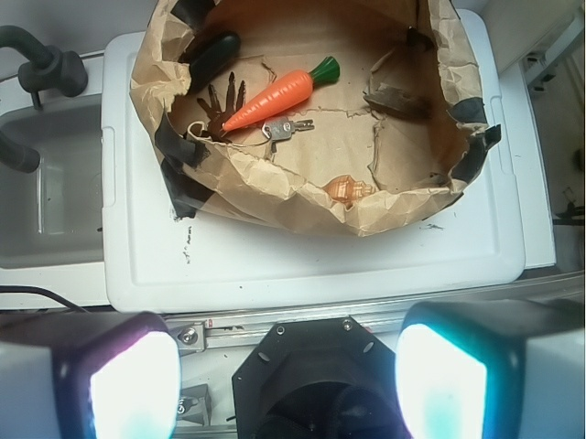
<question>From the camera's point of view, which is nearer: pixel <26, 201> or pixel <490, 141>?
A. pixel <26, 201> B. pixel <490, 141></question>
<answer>B</answer>
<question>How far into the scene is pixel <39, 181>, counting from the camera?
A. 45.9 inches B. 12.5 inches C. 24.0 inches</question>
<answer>B</answer>
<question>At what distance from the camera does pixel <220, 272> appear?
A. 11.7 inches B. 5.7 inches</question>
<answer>A</answer>
